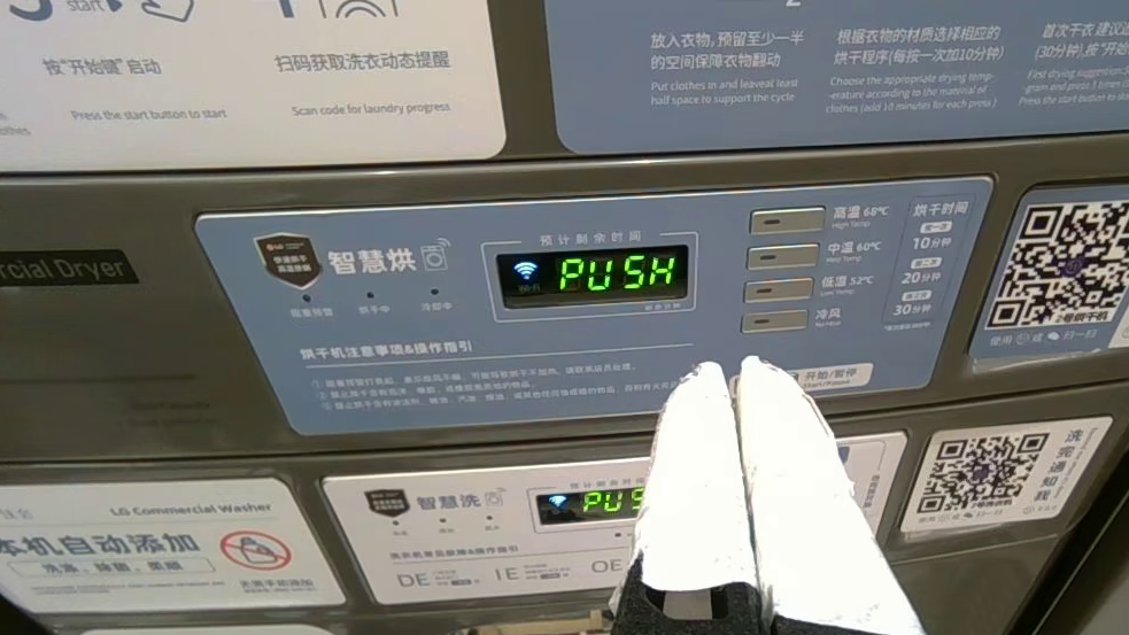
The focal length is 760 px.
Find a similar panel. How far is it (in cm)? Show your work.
Position in the image: (578, 297)
Opposite edges: (243, 325), (959, 291)
Apparent size = √((959 − 243)² + (325 − 291)²) = 717 px
True size ≈ 27.9 cm
Depth = focal length × true size ÷ apparent size = 760 × 27.9 ÷ 717 = 29.6 cm
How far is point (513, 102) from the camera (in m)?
0.23
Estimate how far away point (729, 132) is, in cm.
24.7
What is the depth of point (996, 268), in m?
0.30
